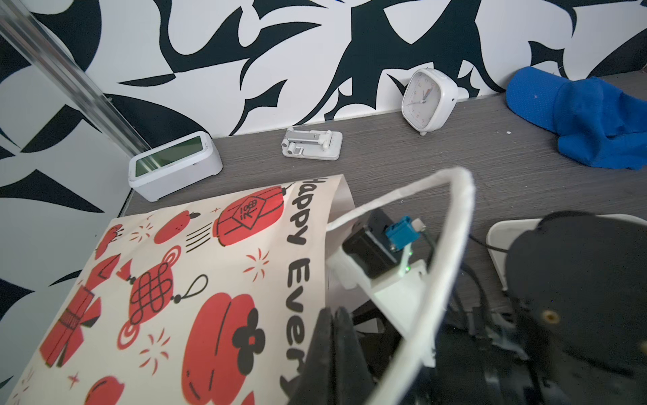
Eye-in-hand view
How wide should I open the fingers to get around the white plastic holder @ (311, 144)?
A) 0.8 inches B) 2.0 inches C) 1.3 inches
B
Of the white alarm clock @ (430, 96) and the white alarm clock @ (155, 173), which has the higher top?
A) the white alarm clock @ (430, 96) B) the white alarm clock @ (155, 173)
A
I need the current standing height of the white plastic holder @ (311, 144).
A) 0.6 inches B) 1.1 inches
B
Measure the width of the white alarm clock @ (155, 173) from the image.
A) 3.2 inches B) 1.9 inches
A
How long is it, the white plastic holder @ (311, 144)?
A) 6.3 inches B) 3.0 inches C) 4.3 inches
C
